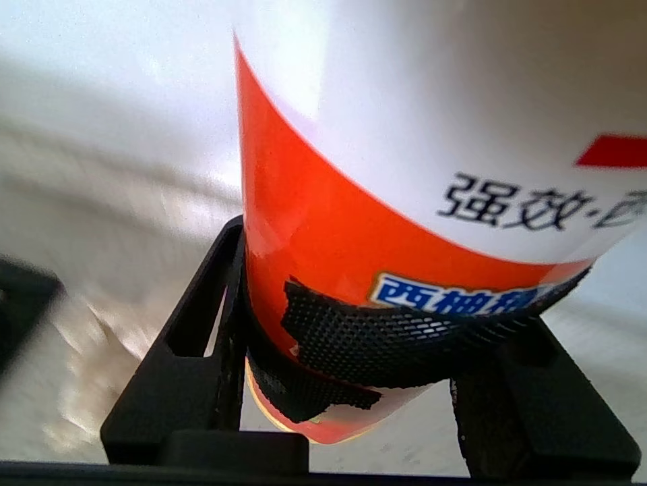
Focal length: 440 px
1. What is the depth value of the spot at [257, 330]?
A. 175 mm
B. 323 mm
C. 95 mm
C. 95 mm
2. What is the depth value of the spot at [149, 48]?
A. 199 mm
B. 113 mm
A. 199 mm
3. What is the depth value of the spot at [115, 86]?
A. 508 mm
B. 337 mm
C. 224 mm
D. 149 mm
C. 224 mm
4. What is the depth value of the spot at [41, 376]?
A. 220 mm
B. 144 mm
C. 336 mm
A. 220 mm
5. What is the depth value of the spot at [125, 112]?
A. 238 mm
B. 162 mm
A. 238 mm
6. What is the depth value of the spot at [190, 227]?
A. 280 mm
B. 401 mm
A. 280 mm
